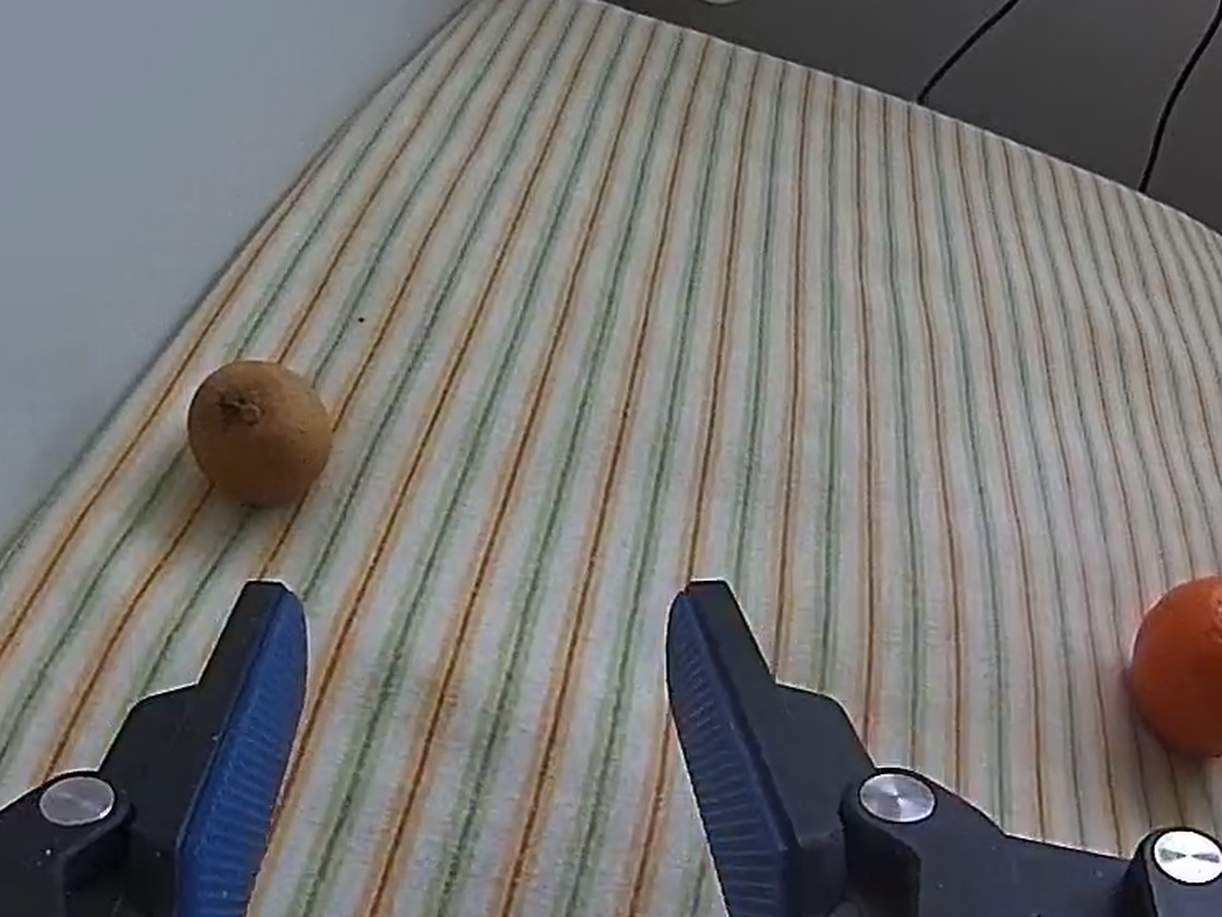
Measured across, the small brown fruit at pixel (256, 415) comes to 1 in.
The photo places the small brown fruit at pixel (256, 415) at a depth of 7 in.
